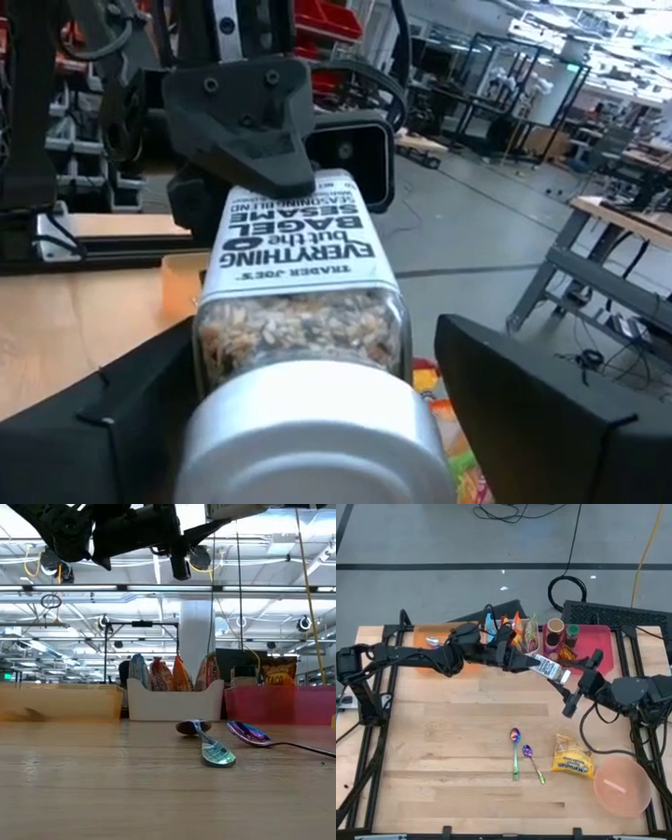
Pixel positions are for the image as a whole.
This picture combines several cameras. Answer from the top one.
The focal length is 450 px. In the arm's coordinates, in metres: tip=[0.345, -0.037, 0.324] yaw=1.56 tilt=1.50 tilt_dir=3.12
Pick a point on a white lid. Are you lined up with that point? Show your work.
White lid: at (311, 441)
Going straight down, the gripper lands at: (321, 332)
Error right in the picture ≈ -0.008 m
Error up in the picture ≈ -0.044 m
Picture right, in the arm's axes = (cos(yaw), sin(yaw)) = (cos(1.56), sin(1.56)) = (0.011, 1.000)
Picture up, in the arm's axes = (-sin(yaw), cos(yaw)) = (-1.000, 0.011)
Move = error right × picture right + error up × picture up = -0.008 × (0.011, 1.000) + (-0.044) × (-1.000, 0.011) = (0.044, -0.008) m
New position = tip + move = (0.345, -0.037) + (0.044, -0.008) = (0.389, -0.045) m
Length of the move = √(0.044² + (-0.008)²) = 0.045 m
Lined up (within 0.02 m)? 0.045 ≥ 0.02, so no
